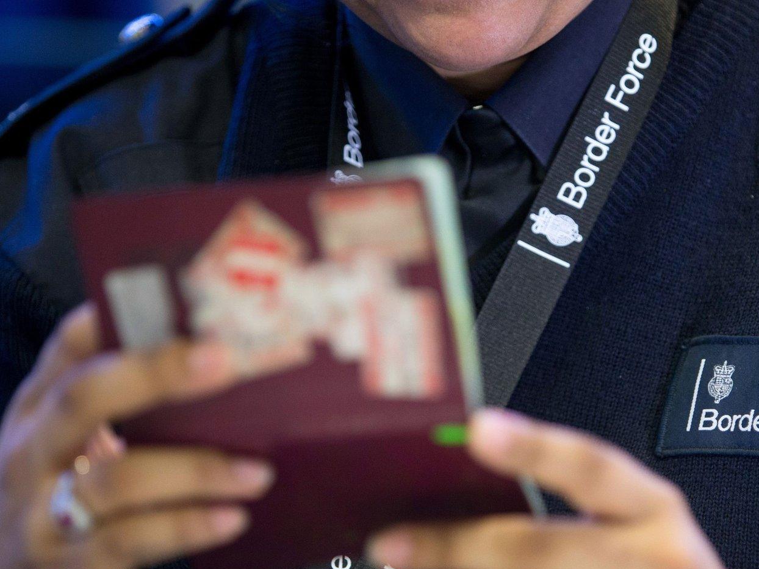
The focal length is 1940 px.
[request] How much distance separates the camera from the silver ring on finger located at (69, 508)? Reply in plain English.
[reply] In camera coordinates, the silver ring on finger located at (69, 508) has a depth of 62.5 cm.
